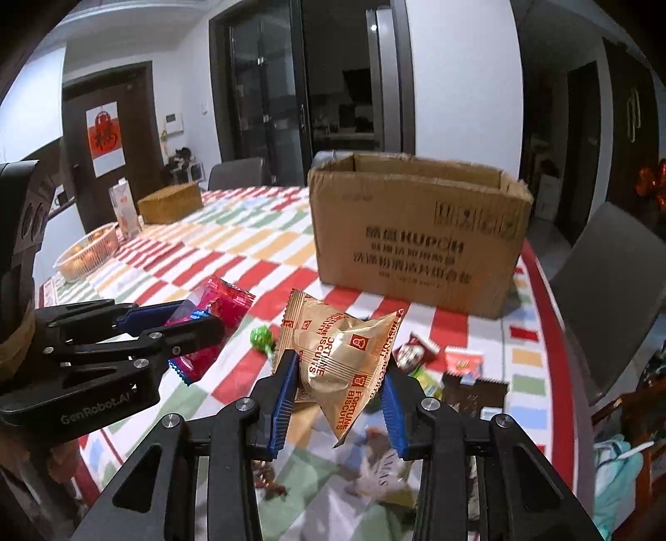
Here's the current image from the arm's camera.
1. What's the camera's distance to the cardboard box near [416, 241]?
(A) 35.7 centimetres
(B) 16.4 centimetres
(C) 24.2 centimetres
C
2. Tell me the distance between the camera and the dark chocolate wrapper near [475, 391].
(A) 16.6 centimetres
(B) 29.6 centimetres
A
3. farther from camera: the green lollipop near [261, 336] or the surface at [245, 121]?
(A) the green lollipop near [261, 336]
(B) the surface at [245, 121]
B
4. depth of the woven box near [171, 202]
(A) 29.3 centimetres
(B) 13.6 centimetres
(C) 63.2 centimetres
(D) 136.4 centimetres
C
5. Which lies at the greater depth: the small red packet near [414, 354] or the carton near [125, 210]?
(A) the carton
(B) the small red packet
A
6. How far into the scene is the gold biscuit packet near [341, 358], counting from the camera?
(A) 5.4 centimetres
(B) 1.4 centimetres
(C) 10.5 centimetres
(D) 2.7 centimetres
C
